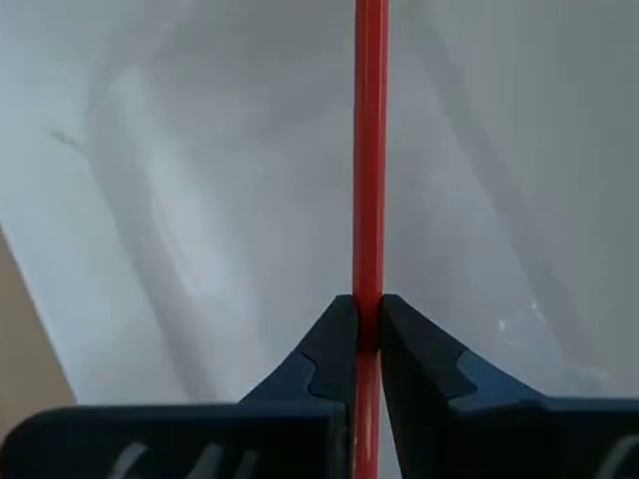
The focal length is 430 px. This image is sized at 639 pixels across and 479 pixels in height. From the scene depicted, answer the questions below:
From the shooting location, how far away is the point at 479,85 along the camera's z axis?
156 mm

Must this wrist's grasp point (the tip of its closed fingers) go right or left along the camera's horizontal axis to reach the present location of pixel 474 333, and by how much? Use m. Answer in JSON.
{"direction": "right", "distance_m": 0.042}

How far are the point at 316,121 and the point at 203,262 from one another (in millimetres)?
63

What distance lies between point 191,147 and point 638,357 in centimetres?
18.1

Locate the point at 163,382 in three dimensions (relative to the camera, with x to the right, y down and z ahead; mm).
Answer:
(-52, 48, 145)

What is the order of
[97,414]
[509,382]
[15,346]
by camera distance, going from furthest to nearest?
1. [15,346]
2. [509,382]
3. [97,414]

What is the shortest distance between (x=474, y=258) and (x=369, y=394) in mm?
74

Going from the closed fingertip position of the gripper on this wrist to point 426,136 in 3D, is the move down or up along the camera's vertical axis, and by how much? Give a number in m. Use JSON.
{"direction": "up", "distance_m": 0.056}

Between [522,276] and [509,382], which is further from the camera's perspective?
[522,276]

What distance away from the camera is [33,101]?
0.15m

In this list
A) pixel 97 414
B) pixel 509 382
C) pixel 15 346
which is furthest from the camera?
pixel 15 346

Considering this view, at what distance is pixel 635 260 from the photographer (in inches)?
6.22

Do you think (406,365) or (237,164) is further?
(237,164)

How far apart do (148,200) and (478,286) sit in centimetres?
11.9

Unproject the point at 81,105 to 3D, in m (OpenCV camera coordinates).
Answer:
(-0.082, -0.046, 0.150)

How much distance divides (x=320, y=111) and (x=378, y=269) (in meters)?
0.08

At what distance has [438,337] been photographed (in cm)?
8.1

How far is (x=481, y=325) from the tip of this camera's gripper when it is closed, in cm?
6.2

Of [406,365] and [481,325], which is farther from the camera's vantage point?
[481,325]

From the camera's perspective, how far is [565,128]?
15.8 centimetres

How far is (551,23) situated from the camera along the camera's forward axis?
16.1 centimetres

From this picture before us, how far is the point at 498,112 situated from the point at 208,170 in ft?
0.35

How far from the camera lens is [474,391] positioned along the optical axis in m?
0.06

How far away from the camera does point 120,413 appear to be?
3.6 cm

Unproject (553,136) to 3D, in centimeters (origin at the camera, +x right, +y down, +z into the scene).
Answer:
(8.7, -3.8, 15.8)

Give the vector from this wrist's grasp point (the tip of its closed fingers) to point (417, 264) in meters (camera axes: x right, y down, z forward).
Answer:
(0.021, -0.010, 0.042)

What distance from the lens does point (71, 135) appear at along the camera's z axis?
0.15 meters
